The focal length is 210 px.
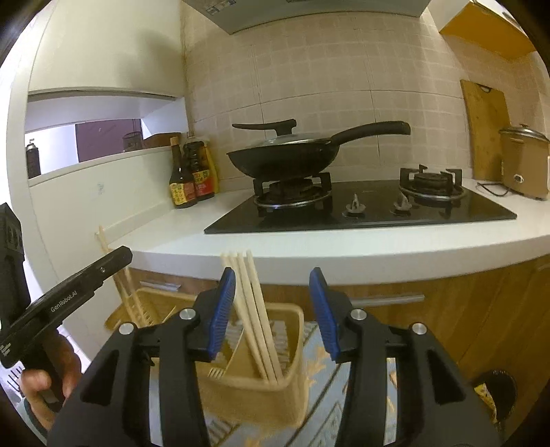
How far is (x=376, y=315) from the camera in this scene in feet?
1.014

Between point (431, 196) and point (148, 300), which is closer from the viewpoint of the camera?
point (148, 300)

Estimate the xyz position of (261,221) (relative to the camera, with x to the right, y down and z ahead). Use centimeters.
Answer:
(-2.7, -0.5, 44.8)

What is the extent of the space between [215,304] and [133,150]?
2.905ft

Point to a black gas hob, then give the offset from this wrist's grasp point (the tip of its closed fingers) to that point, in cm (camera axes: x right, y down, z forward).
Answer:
[361,210], offset (16.6, -6.2, 24.8)

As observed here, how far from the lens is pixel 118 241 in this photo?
49.2 cm

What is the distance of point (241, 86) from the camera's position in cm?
76.0

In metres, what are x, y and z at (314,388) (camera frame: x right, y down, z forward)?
(0.050, 0.202, 0.197)

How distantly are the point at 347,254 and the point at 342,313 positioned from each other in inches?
8.35

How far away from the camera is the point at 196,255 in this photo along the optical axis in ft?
1.139

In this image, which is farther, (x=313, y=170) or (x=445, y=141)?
(x=445, y=141)

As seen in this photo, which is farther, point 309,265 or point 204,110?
point 204,110

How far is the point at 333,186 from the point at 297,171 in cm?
21.7

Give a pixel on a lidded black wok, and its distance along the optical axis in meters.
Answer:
(285, 156), 0.449 meters

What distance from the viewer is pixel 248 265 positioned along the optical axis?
0.540ft

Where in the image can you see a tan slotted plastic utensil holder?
[275,385]

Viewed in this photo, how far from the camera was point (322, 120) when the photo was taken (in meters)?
0.740

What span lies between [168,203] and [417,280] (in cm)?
80.9

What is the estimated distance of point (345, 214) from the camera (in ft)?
1.317

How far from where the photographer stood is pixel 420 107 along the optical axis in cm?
59.6

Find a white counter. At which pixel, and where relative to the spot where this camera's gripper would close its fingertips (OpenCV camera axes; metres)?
(344, 246), offset (0.103, -0.003, 0.171)
